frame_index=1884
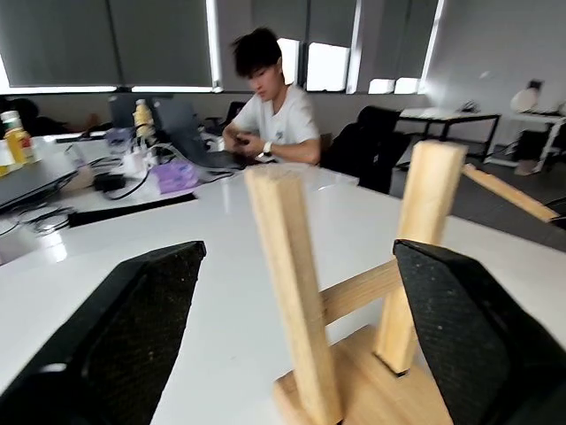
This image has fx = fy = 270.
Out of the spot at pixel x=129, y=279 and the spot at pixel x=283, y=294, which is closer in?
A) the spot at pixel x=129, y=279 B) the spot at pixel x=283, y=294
A)
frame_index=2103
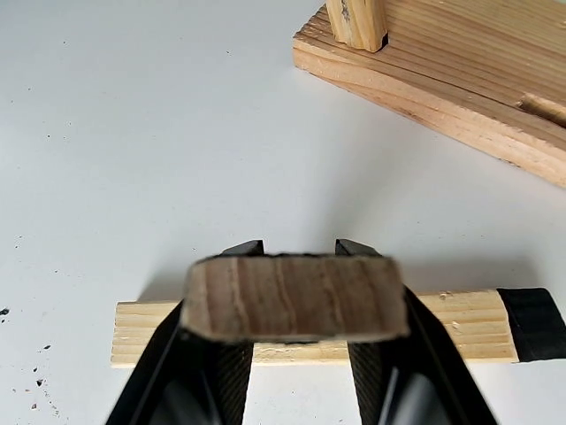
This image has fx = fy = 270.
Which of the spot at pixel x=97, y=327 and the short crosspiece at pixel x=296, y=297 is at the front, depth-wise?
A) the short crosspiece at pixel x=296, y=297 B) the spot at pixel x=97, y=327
A)
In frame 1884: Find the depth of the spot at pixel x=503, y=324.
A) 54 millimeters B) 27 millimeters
A)
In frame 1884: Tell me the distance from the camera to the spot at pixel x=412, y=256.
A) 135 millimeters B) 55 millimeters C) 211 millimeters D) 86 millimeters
D)
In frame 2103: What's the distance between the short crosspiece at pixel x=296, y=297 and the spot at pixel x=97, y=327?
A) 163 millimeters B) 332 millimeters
A)
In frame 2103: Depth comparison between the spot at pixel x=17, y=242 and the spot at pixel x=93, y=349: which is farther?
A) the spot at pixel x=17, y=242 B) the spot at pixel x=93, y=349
A)
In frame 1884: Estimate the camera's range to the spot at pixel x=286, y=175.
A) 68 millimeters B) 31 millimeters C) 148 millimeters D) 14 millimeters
C)
